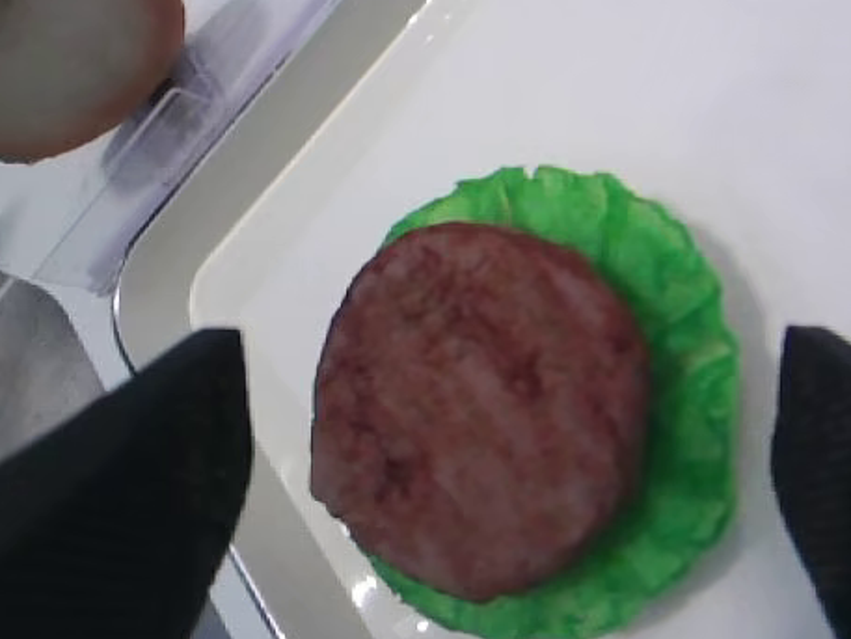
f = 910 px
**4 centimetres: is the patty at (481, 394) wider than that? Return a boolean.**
true

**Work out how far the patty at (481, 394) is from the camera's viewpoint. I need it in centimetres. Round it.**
The patty at (481, 394) sits about 21 centimetres away.

